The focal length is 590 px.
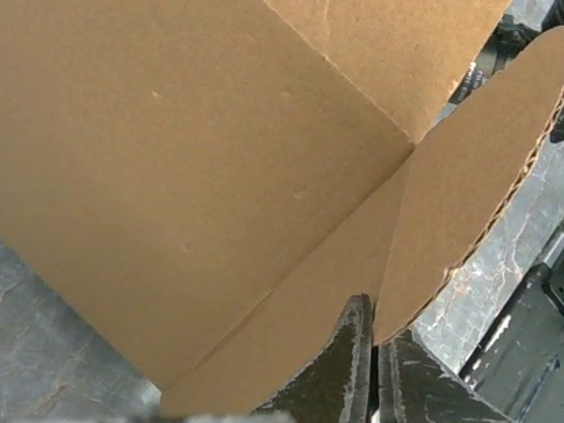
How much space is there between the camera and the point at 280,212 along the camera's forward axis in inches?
7.44

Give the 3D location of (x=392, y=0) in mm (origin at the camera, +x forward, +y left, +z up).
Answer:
(148, -28, 54)

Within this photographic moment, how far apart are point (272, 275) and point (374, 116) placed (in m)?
0.083

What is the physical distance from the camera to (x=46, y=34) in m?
0.202

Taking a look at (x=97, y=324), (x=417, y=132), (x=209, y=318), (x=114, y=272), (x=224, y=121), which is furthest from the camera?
(x=97, y=324)

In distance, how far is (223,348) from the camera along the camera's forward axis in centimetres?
25.9

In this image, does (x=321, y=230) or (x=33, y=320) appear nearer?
(x=321, y=230)

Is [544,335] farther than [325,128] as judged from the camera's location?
Yes

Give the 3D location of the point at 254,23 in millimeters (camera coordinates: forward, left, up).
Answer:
(152, 6, 47)

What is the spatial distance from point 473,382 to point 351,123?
364 millimetres

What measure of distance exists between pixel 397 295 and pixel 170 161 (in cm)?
10.9

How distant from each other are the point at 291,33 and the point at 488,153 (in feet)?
0.195

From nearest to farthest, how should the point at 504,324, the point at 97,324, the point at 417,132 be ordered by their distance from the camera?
the point at 417,132
the point at 97,324
the point at 504,324

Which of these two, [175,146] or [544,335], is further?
[544,335]

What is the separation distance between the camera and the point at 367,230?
0.156m

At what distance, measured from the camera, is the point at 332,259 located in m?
0.172

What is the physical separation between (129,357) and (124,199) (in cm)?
13.6

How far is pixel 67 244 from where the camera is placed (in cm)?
29.4

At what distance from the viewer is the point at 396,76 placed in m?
0.149

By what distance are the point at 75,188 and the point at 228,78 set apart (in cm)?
11.4

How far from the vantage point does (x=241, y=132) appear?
178 millimetres

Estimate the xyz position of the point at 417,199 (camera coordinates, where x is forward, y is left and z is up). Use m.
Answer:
(0.135, -0.032, 0.003)

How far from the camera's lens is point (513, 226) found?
0.529 m
